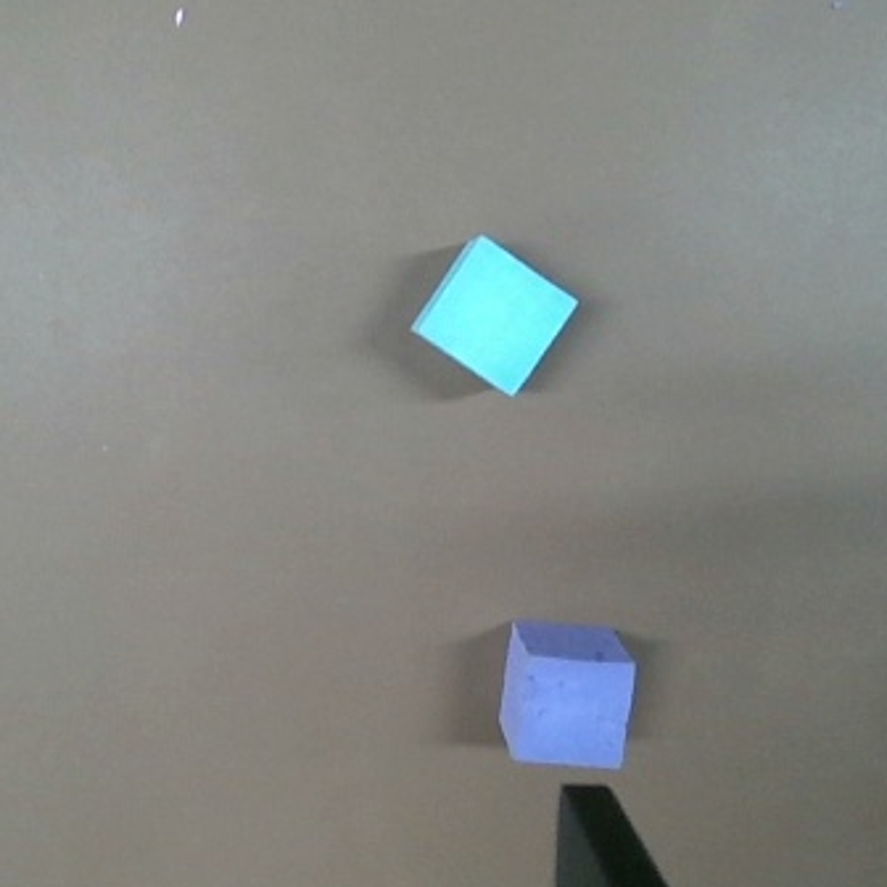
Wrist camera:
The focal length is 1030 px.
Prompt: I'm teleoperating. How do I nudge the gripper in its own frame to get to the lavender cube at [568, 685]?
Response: 14.2cm to the right, 9.7cm down, 38.0cm forward

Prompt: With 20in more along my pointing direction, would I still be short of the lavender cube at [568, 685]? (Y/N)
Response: N

